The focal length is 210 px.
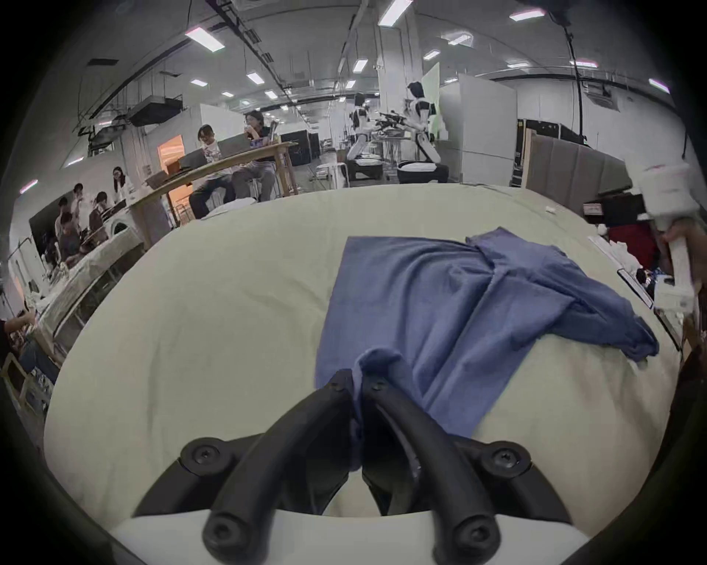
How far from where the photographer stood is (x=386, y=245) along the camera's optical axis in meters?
0.38

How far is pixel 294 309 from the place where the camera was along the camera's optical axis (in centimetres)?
27.5

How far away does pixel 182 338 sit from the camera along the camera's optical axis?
23.7 cm

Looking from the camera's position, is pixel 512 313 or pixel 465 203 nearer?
pixel 512 313

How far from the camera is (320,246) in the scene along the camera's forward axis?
0.41 m

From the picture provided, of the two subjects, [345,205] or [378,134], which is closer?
[345,205]

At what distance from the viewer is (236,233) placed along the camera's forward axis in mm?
540

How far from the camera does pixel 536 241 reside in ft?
1.25

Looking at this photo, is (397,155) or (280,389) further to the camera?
(397,155)

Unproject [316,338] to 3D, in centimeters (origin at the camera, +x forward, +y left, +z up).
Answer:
(23.4, 4.4, -6.5)

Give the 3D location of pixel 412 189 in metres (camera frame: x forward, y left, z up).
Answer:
(0.756, -0.229, 0.372)

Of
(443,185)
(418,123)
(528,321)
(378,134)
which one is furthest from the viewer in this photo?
(378,134)

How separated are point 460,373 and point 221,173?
293.1cm

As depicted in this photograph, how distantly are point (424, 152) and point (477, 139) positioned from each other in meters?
0.84

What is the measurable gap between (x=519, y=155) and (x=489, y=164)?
5.465 ft

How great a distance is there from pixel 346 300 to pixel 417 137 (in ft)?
9.67

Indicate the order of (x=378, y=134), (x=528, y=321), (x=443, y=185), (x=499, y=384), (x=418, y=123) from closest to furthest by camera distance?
(x=499, y=384), (x=528, y=321), (x=443, y=185), (x=418, y=123), (x=378, y=134)

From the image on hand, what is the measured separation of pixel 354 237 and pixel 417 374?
30.8cm

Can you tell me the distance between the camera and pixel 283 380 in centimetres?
19.3

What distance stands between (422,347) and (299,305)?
168 mm

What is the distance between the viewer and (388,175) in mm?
3289

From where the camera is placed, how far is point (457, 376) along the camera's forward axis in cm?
17.0

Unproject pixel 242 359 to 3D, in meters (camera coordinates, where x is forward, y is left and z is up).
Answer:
(0.213, 0.131, -0.090)
